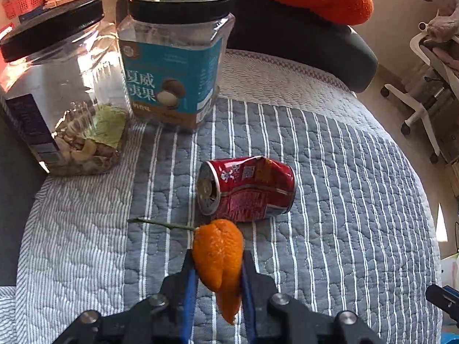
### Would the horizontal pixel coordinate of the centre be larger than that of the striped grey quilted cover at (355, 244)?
no

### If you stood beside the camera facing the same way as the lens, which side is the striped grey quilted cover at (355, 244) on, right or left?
right

